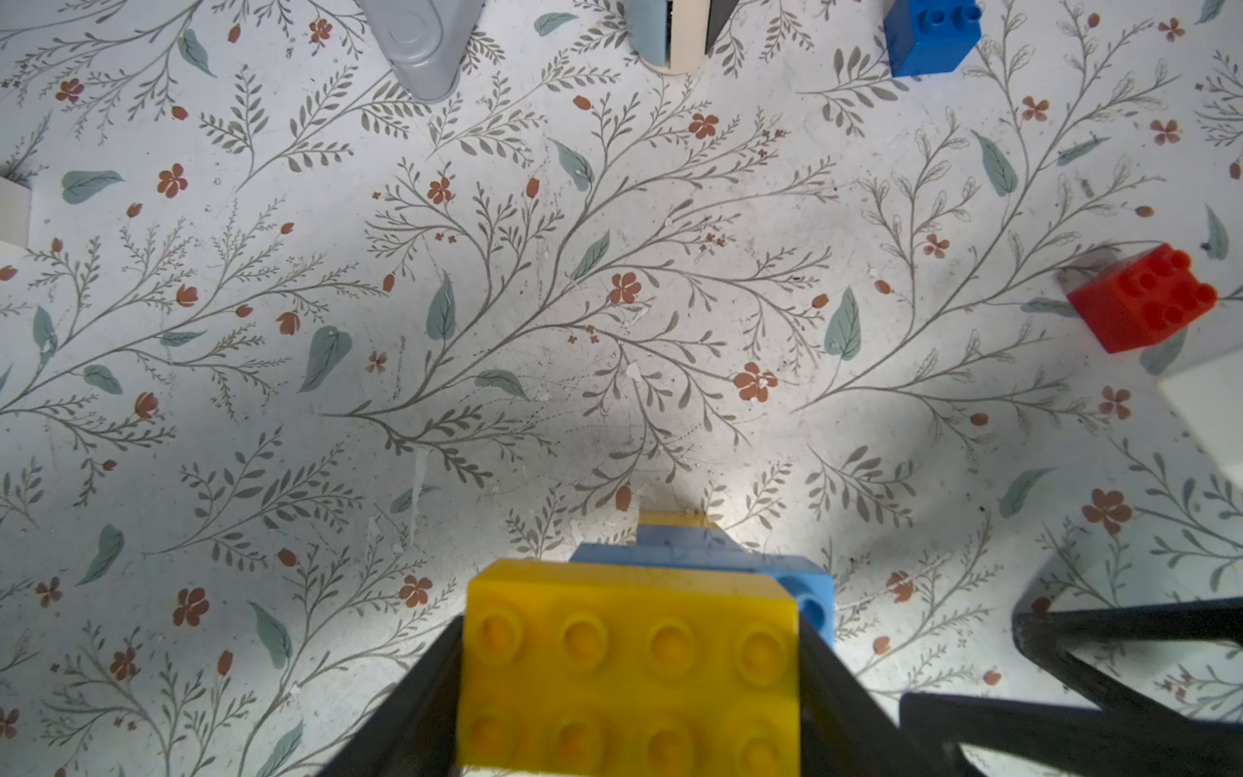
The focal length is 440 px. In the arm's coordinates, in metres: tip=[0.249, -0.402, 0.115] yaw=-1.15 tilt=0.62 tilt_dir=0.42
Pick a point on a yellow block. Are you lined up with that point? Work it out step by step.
Yellow block: at (628, 660)
Spot straight below the gripper: (621, 634)
Error right in the image ≈ 0.002 m
Error up in the image ≈ 0.001 m
Image right, in the arm's axes = (cos(yaw), sin(yaw)) = (cos(-1.15), sin(-1.15)) = (0.408, -0.913)
Image up, in the arm's axes = (-sin(yaw), cos(yaw)) = (0.913, 0.408)
Move = error right × image right + error up × image up = 0.002 × (0.408, -0.913) + 0.001 × (0.913, 0.408) = (0.002, -0.001) m
New position = tip + move = (0.249, -0.402) + (0.002, -0.001) = (0.251, -0.403) m
Length of the move = √(0.002² + (-0.001)²) = 0.002 m
Lined up (within 0.02 m)? 0.002 < 0.02, so yes
